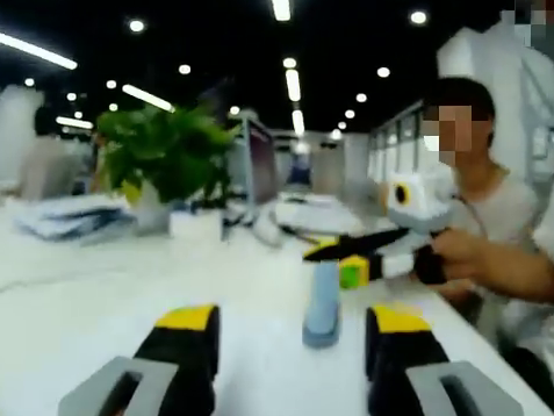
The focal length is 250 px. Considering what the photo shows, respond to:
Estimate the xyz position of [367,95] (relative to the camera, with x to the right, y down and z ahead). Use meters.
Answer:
(1.915, -2.411, 4.683)

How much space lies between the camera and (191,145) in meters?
0.469

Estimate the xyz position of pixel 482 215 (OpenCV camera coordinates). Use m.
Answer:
(0.425, 0.022, 0.385)

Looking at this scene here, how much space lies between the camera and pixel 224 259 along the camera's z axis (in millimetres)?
360

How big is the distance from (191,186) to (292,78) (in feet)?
14.821

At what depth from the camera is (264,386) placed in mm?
128

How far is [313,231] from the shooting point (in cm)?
53.6

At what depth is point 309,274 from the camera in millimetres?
319

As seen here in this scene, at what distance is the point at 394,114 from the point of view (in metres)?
5.012

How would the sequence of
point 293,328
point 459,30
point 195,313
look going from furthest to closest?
point 459,30 > point 293,328 > point 195,313

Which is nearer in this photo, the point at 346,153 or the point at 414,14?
the point at 414,14

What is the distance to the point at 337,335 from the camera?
168 millimetres

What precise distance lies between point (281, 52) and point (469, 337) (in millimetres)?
4163

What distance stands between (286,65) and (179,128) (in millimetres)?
3973

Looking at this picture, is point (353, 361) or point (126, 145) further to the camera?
point (126, 145)

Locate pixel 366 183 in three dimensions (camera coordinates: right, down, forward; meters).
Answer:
(2.325, -0.643, 6.152)

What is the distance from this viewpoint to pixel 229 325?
0.195 meters

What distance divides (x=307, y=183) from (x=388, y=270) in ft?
21.452

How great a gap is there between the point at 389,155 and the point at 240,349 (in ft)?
18.932

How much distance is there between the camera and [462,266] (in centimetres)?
24.9

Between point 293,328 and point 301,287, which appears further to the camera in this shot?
point 301,287

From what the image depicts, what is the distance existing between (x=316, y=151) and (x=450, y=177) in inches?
253.65

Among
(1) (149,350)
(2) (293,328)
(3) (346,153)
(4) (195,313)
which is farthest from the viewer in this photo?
(3) (346,153)
